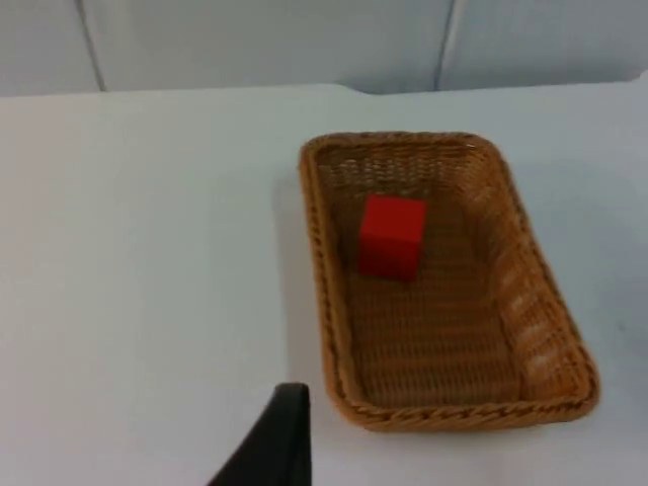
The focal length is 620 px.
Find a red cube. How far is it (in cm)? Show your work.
Pixel: (395, 220)
Opposite edges: (385, 276), (396, 198)
Size in the image = √((396 - 385)² + (276 - 198)²) = 79 px
Actual size ≈ 6.6 cm
Distance = focal length · actual size / size in the image = 620 · 6.6 / 79 = 51.8 cm
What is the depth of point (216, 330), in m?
0.504
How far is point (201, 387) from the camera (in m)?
0.469
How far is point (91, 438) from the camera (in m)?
0.437
